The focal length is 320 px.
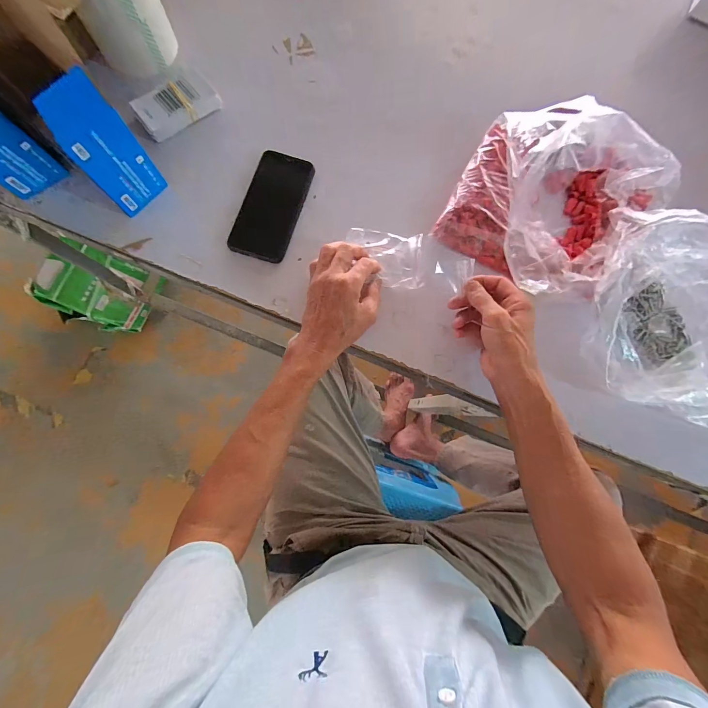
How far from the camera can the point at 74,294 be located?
43.97 inches

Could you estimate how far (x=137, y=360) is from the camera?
48.29 inches

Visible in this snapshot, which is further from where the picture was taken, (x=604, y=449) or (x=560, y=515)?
(x=604, y=449)

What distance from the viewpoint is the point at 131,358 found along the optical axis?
122.5 cm

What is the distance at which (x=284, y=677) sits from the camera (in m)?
0.225

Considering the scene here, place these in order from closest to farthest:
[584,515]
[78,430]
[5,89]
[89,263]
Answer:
1. [584,515]
2. [5,89]
3. [89,263]
4. [78,430]

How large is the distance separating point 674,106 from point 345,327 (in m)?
0.798

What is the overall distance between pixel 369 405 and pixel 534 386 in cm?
51.2

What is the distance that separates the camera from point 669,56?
0.596 m

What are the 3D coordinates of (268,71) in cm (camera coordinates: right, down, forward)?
(-13.3, -43.9, 50.3)

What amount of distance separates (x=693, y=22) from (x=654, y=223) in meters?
0.519

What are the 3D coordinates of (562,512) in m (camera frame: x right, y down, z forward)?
(0.208, 0.158, 0.324)

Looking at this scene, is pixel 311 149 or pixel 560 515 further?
pixel 311 149

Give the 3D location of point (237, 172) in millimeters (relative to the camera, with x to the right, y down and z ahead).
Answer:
(-170, -264, 472)

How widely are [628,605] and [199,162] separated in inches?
27.89

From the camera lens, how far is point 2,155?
1.284ft

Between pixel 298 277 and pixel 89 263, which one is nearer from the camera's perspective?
pixel 298 277

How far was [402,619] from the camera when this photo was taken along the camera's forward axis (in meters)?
0.285

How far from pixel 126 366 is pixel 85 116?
3.631 feet

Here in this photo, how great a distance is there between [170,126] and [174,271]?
0.220 metres

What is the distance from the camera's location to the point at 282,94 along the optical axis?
0.499 meters

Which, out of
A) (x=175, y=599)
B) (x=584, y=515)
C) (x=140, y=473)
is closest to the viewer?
(x=175, y=599)

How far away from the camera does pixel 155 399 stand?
1.210 m
